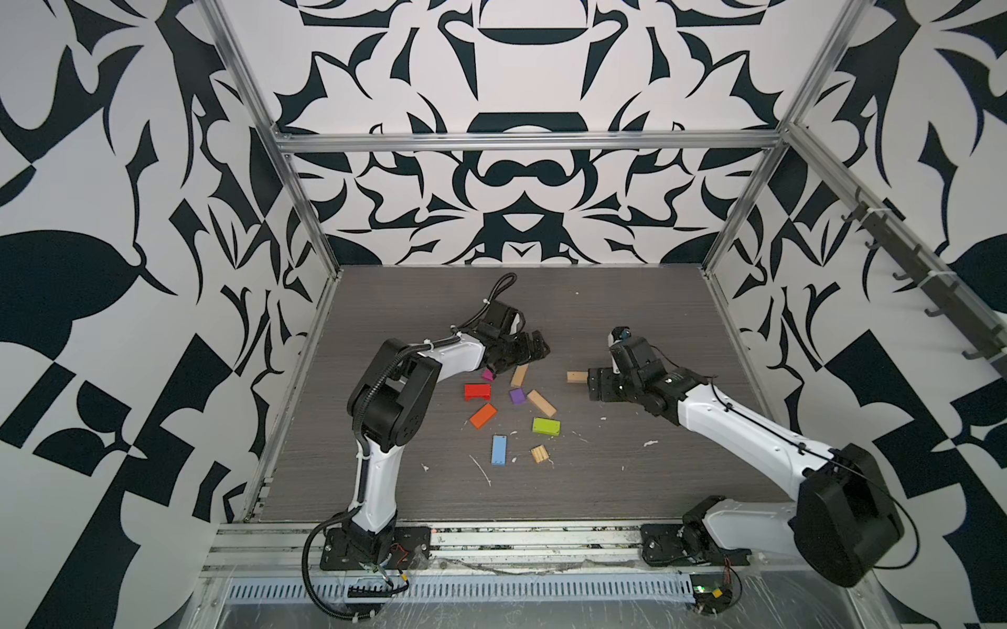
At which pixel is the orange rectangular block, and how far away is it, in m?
(487, 411), 0.922 m
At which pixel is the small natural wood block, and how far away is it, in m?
(540, 453), 0.860 m
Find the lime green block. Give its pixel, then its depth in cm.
(542, 425), 90.0 cm
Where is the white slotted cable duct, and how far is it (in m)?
(628, 588), 0.719 m
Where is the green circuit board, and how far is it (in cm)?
(713, 594), 71.3 cm
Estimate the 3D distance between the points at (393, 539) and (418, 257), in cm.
78.7
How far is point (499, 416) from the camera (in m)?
0.923
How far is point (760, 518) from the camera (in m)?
0.546
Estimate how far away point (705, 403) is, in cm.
56.2
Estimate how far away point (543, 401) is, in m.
0.940
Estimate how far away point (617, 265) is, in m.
1.277
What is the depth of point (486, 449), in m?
0.875
